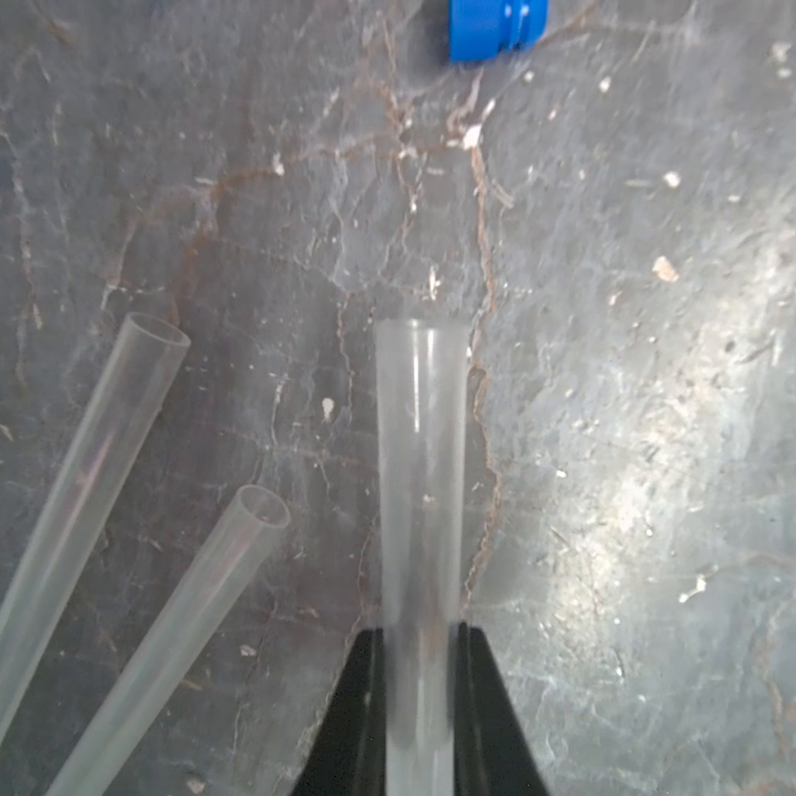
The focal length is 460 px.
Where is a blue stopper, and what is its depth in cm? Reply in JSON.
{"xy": [490, 27], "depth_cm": 9.6}
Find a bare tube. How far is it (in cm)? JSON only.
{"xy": [248, 533], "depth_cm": 12.5}
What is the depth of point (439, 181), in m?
0.111
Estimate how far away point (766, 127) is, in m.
0.102
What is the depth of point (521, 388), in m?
0.114
